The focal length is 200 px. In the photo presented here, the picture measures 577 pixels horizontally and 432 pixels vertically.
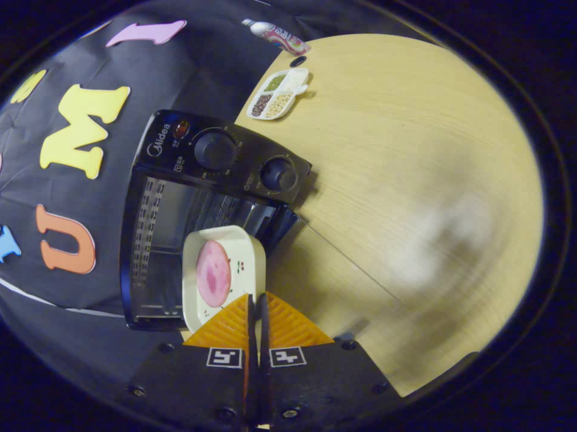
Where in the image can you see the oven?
[204, 198]

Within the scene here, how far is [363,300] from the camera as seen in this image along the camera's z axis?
16.8cm

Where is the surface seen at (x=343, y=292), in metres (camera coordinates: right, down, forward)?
(0.062, 0.091, 0.185)

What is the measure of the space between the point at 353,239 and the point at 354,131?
0.489ft

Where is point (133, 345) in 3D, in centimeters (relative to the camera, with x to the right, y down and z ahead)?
(-67.8, 70.7, 45.8)

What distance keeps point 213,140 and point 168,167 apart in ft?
0.145

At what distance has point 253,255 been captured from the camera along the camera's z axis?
0.143 m

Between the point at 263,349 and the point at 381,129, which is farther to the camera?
the point at 381,129

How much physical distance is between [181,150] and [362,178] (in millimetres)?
181

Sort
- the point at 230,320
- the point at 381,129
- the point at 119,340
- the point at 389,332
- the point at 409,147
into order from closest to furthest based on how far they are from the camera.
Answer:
the point at 230,320 < the point at 389,332 < the point at 409,147 < the point at 381,129 < the point at 119,340

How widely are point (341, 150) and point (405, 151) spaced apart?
0.083 m

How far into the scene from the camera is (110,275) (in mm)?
508

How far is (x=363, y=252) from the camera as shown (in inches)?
7.25

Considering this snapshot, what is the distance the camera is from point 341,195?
8.46 inches

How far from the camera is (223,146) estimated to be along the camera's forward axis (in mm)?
140

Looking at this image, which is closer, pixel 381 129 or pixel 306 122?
pixel 381 129

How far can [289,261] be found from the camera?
0.248m

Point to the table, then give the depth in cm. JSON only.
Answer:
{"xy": [409, 150], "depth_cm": 16.1}

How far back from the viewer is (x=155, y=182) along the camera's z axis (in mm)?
142
